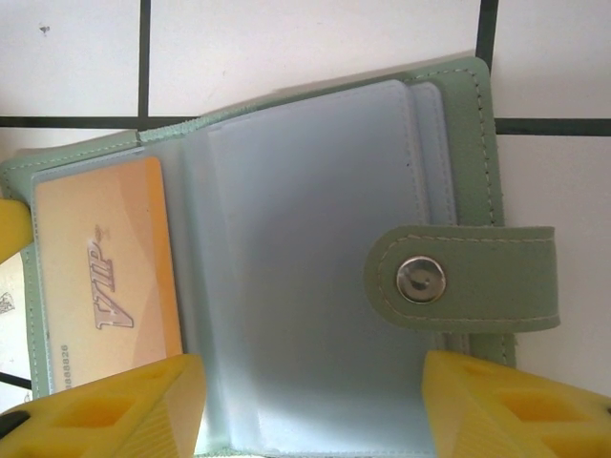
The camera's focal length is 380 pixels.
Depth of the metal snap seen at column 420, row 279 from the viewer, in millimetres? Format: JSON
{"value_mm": 75}
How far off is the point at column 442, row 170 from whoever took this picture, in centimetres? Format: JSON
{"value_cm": 9.2}
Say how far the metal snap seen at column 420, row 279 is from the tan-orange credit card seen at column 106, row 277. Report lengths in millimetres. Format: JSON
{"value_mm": 97}
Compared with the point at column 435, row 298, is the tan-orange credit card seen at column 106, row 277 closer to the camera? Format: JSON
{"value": false}
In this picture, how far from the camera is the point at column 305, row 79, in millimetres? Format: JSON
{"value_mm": 104}
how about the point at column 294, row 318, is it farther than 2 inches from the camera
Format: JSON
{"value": true}
